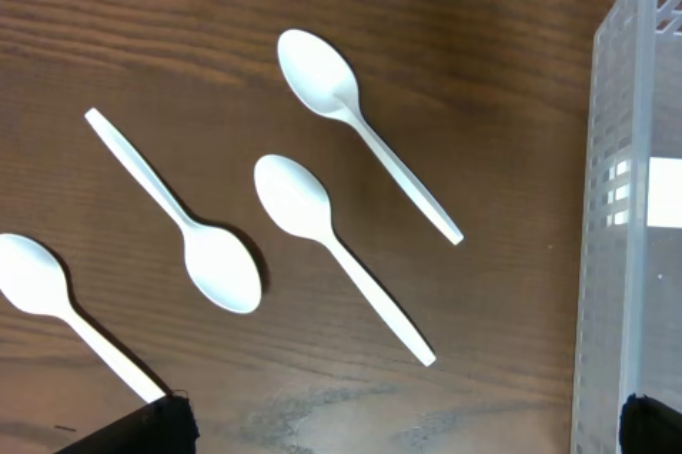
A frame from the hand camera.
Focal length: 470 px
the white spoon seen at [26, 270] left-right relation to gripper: Left
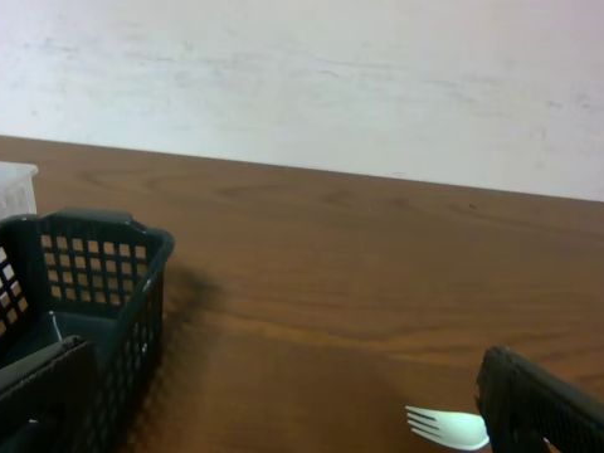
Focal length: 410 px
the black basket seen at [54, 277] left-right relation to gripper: Left
